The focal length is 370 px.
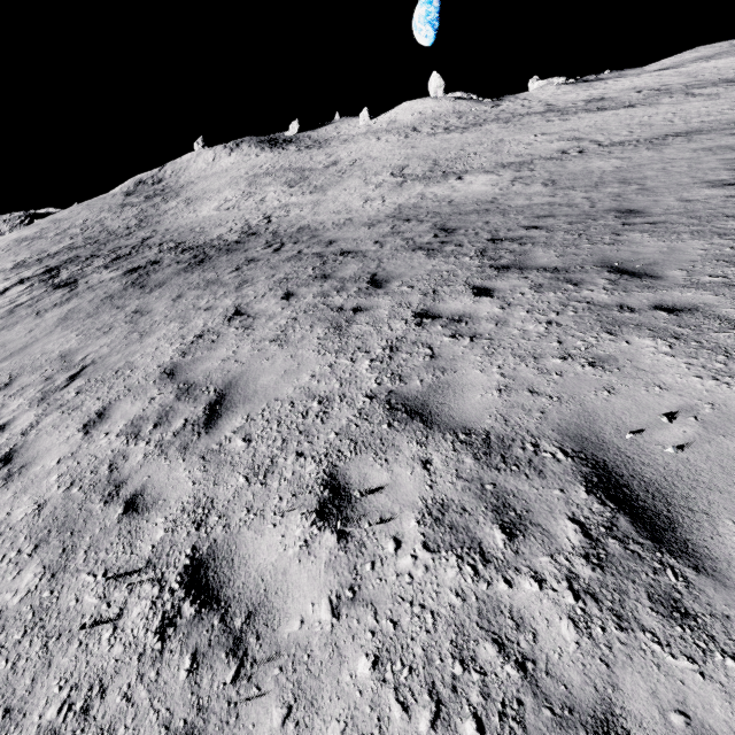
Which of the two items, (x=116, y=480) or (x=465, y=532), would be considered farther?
(x=116, y=480)

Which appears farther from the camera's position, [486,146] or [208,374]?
[486,146]

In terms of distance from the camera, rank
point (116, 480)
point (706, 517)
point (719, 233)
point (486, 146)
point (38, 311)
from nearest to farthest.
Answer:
point (706, 517) → point (116, 480) → point (719, 233) → point (38, 311) → point (486, 146)

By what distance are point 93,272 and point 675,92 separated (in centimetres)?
3685

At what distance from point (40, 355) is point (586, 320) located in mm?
10816

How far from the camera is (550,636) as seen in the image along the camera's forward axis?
179 cm

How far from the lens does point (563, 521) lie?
226cm

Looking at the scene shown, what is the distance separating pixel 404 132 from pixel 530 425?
158 feet

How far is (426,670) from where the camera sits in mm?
1803

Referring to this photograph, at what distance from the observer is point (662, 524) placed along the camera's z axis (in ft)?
6.91

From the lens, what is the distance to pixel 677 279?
4.62 meters

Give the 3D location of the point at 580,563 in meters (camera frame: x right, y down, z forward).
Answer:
(1.18, 1.09, 2.04)

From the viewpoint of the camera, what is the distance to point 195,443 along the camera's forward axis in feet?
13.0

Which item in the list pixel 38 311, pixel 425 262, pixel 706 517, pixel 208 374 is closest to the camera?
pixel 706 517

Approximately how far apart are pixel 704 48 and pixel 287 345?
222 ft

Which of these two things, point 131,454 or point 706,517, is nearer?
point 706,517

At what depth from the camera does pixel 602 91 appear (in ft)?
110

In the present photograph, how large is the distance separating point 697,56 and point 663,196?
53.0 meters

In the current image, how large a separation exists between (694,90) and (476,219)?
84.3 feet

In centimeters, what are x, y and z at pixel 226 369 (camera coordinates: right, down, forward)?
(-205, 3, 536)

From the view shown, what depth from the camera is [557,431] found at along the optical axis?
2873 mm

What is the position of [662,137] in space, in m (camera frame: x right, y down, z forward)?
(13.03, -10.18, 16.25)

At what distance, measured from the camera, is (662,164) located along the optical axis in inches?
471
